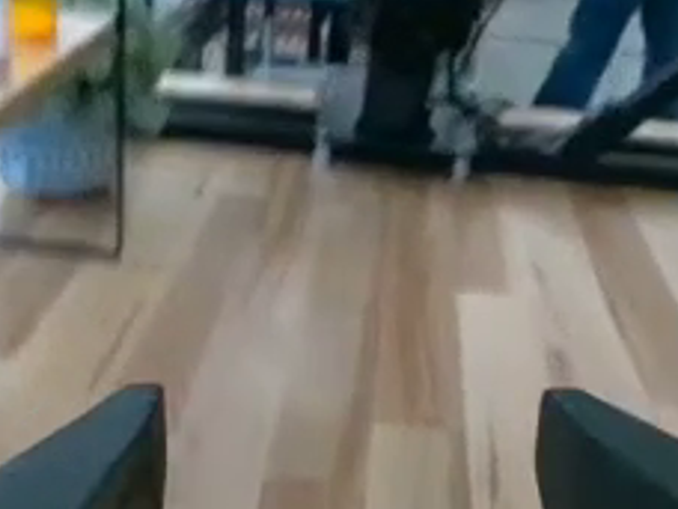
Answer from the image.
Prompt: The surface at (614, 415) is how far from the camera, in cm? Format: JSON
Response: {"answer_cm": 10.0}

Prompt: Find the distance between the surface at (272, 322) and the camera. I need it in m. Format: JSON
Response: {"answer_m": 0.525}

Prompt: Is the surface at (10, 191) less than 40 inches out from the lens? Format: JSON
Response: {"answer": true}

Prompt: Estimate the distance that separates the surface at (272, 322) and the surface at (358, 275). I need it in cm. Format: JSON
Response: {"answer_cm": 8.2}

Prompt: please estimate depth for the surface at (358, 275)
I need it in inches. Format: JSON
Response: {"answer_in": 23.1}

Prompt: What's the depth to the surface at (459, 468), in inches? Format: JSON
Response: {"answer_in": 16.7}

